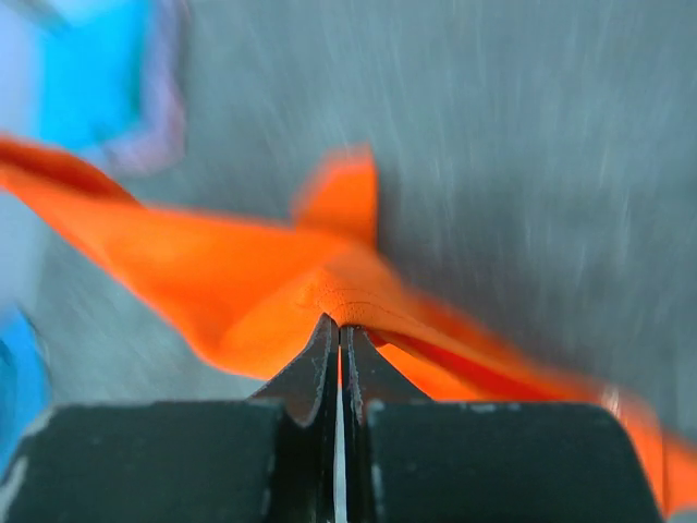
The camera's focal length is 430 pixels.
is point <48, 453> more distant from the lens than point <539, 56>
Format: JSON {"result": false}
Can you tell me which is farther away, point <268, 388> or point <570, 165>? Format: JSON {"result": "point <570, 165>"}
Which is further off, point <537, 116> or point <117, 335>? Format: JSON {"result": "point <117, 335>"}
